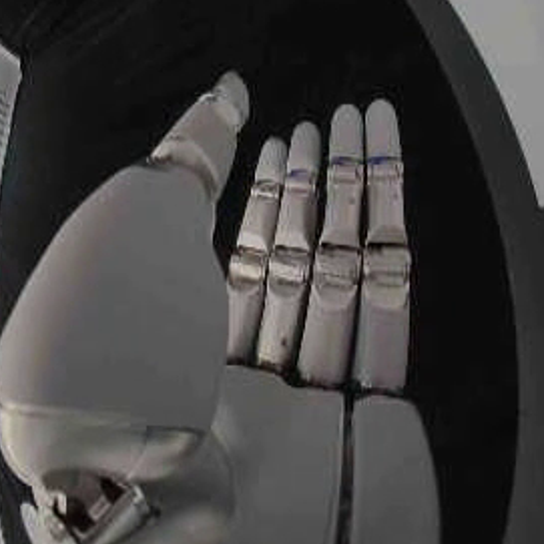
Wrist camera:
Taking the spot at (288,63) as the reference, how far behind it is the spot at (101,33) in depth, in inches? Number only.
8.2
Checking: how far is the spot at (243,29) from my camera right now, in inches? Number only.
26.4
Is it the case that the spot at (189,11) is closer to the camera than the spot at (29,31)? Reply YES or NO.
YES
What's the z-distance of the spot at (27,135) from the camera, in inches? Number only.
35.7
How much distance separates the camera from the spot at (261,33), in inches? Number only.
25.8
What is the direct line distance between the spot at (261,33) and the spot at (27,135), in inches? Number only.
48.7
